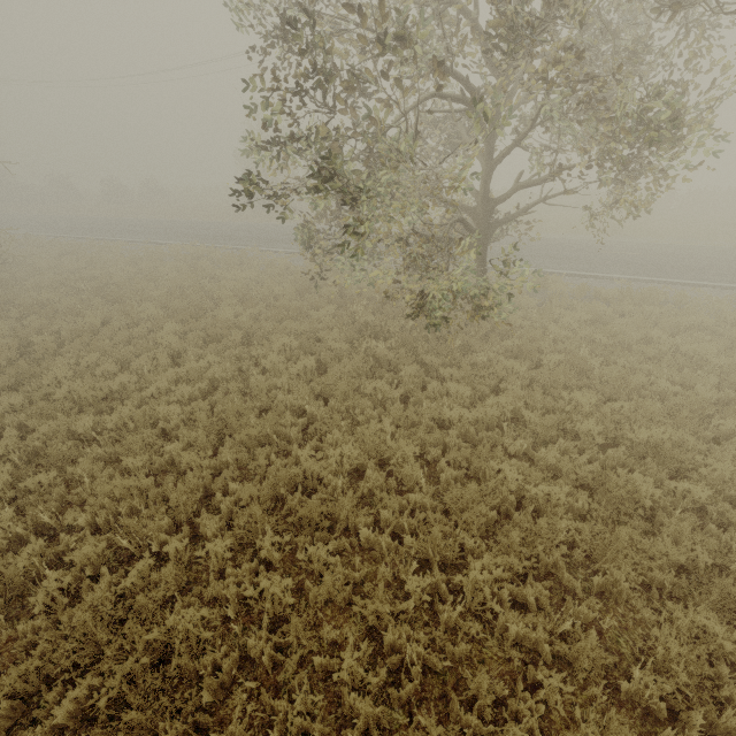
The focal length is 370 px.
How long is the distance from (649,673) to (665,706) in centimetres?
25

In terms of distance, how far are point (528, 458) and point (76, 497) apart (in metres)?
7.65

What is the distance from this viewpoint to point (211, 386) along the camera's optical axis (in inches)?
339

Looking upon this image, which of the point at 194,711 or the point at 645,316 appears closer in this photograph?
the point at 194,711

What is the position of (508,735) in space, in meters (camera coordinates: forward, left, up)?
(3.36, -1.29, -3.35)

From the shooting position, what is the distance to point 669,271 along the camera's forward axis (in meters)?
14.8

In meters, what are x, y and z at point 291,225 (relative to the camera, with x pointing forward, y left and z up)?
(25.91, 5.38, 10.00)

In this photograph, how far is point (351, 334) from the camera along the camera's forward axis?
34.2ft

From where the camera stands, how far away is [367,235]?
6316 millimetres

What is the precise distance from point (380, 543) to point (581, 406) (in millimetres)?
4907

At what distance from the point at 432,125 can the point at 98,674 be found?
13420 millimetres

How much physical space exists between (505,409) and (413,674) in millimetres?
4854

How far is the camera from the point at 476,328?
32.5 ft

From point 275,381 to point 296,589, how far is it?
471 centimetres

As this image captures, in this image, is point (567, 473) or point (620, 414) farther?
point (620, 414)

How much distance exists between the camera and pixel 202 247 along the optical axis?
62.6 feet

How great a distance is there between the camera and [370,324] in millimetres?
11000

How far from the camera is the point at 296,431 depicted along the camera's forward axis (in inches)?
274

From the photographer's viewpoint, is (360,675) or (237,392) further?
(237,392)

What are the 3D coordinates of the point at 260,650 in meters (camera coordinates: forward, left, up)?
(3.94, 1.15, -3.02)

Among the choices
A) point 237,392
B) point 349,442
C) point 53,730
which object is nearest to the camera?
point 53,730

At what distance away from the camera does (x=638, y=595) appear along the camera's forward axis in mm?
4383

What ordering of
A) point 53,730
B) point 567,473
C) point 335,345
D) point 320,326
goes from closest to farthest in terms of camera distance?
point 53,730, point 567,473, point 335,345, point 320,326
